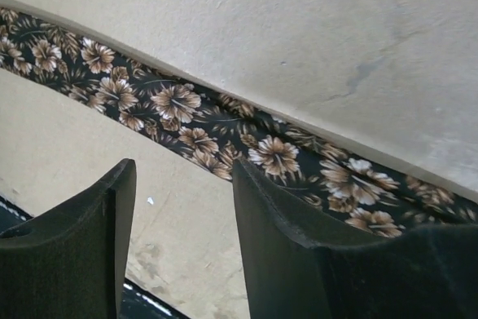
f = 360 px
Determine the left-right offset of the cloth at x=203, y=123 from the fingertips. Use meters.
0.010 m to the right

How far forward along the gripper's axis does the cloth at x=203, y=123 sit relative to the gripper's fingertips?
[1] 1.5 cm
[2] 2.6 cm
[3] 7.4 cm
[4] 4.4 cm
4

